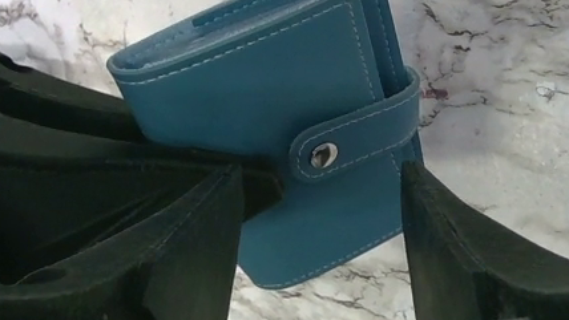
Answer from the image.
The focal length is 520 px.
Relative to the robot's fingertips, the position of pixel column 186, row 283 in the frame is lower.
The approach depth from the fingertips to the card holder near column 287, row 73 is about 1.9 centimetres.
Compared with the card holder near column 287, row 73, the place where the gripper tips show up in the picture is lower.
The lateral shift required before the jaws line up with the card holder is 0.9 centimetres left.
